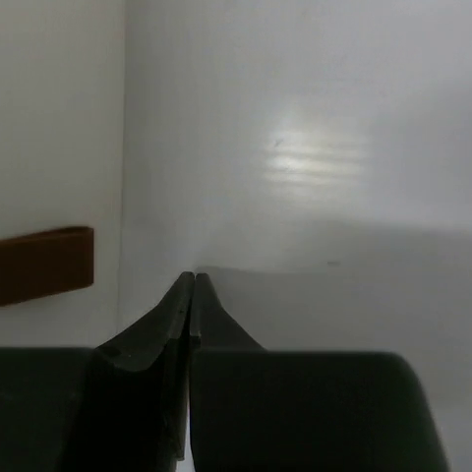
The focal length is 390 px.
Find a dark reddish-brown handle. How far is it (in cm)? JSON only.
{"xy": [47, 263], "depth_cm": 13.0}
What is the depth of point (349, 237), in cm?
13.0
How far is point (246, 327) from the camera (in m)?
0.150
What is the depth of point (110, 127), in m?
0.151
